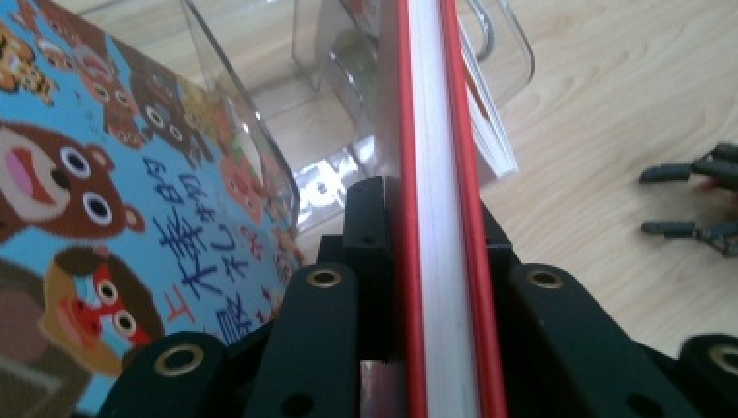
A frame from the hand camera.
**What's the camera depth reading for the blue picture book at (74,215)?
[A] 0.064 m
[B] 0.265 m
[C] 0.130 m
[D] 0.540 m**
C

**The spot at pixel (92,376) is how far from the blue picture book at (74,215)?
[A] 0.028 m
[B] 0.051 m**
B

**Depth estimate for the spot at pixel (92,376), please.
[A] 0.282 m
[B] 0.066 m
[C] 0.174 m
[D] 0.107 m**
D

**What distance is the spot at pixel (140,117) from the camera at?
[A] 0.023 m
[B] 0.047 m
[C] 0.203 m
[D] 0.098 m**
C

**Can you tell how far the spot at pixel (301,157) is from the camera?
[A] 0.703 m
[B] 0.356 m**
B

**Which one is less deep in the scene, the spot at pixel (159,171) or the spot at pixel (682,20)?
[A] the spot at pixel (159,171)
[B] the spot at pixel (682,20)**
A

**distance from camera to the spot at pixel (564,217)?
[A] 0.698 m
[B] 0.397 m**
B

